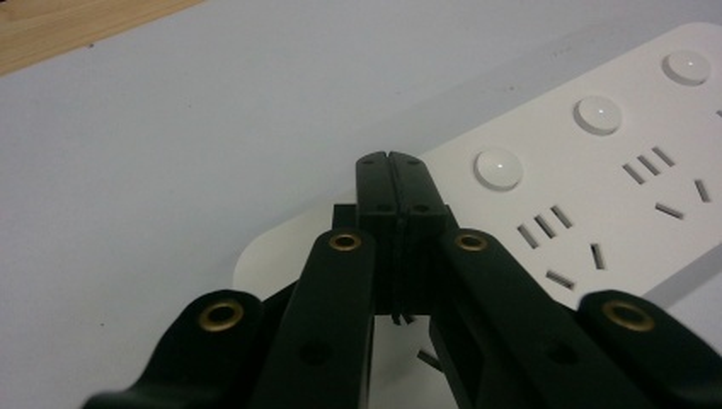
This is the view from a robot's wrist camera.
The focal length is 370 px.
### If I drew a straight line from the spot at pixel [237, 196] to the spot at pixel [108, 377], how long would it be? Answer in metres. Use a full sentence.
Measured point to point, the spot at pixel [237, 196] and the spot at pixel [108, 377] are 0.075m apart.

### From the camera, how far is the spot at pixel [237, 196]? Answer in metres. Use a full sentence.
The distance from the camera to the spot at pixel [237, 196] is 0.151m.

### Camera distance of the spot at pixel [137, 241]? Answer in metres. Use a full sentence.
The depth of the spot at pixel [137, 241] is 0.144m.

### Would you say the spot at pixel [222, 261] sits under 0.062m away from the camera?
No

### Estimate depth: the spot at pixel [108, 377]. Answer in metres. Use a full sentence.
In this image, the depth of the spot at pixel [108, 377] is roughly 0.122m.

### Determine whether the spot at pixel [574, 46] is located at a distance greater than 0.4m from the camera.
No

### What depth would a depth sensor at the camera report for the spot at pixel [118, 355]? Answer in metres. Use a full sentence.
The camera is separated from the spot at pixel [118, 355] by 0.125m.

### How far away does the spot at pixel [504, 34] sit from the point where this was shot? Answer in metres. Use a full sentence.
The spot at pixel [504, 34] is at a depth of 0.188m.

